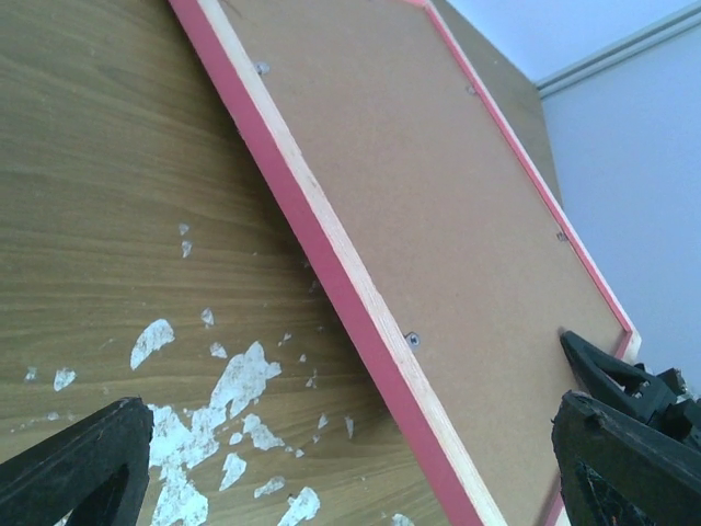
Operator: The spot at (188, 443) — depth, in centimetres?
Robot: I'd estimate 21.1 centimetres.
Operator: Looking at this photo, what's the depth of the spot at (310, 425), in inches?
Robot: Around 10.4 inches.
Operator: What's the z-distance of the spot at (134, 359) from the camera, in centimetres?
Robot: It's 20.1 centimetres away.
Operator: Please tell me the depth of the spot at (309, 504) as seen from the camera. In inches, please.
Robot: Looks like 9.9 inches.
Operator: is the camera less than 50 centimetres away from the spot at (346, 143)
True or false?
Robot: true
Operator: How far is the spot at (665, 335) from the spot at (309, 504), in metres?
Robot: It comes to 0.653 metres.
